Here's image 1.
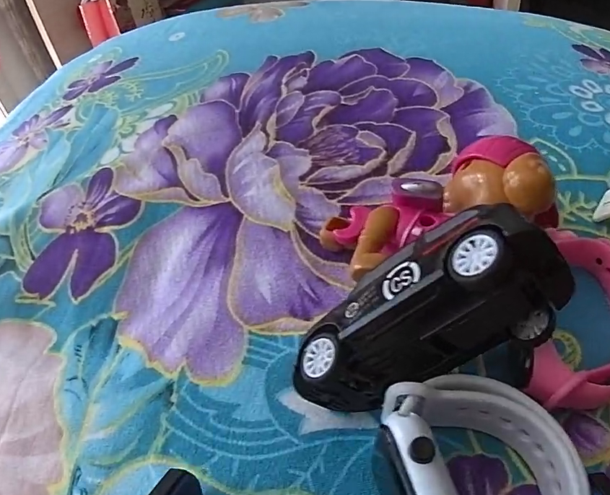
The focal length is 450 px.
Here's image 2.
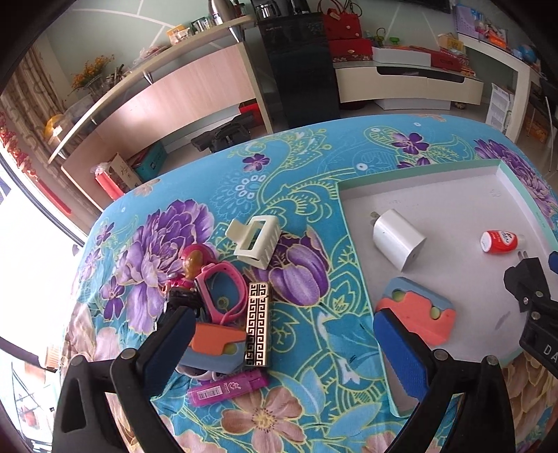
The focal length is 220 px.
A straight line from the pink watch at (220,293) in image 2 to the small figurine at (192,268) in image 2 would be 40 mm long.
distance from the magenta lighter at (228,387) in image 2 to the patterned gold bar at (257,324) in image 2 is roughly 65 mm
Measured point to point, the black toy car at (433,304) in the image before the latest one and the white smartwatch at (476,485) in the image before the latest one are 53 mm apart.
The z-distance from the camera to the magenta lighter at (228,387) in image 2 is 154 mm.
